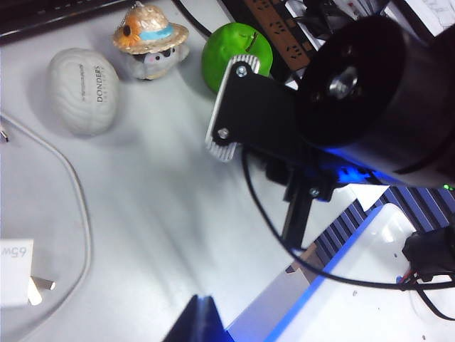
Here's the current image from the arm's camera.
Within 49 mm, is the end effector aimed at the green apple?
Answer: yep
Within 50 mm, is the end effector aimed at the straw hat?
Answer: nope
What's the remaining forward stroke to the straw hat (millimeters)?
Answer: 265 mm
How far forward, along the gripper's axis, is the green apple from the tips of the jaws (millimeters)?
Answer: 312 mm
